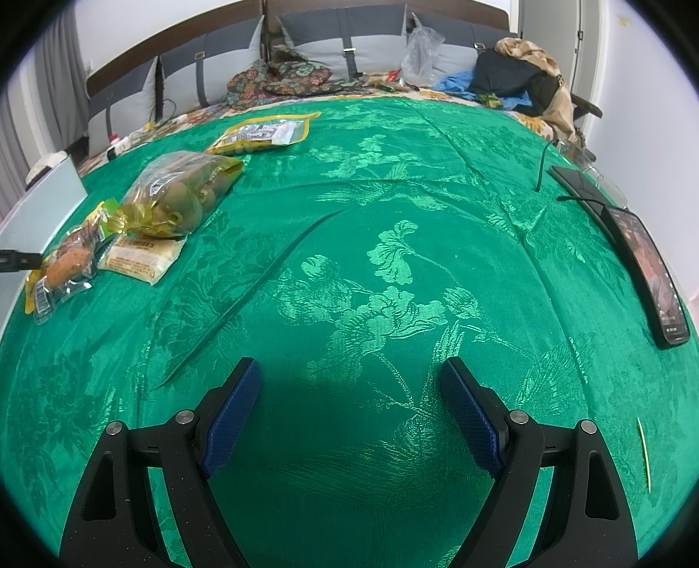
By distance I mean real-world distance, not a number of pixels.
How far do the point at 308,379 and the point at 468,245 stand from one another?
0.128 m

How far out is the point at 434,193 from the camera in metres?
0.205

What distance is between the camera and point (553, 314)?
0.421 ft

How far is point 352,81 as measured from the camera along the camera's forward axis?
29.96 inches

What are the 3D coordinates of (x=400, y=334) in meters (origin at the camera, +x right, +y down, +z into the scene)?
(0.025, 0.024, 0.128)

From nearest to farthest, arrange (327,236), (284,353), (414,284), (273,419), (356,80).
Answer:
1. (273,419)
2. (284,353)
3. (414,284)
4. (327,236)
5. (356,80)

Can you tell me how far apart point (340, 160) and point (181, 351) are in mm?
216

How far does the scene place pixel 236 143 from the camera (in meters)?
0.262

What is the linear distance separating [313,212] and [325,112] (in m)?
0.291

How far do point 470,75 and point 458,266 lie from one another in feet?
4.006

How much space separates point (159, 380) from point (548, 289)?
23.5 centimetres

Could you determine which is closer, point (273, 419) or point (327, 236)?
point (273, 419)

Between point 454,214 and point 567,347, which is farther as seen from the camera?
point 454,214

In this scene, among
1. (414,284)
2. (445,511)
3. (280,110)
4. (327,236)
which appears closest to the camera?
(445,511)

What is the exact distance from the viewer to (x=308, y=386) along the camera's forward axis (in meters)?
0.113

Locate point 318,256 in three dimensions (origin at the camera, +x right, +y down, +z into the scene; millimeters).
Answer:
(-19, -16, 163)

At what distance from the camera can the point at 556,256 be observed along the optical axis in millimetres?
158

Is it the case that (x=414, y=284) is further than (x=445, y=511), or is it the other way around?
(x=414, y=284)

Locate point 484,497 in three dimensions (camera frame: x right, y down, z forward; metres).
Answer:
(0.056, 0.087, 0.075)

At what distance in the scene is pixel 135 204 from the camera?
0.472ft

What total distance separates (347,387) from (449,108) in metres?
0.515

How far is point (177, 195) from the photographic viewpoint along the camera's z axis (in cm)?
15.5

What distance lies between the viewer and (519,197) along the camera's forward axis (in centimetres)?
20.5
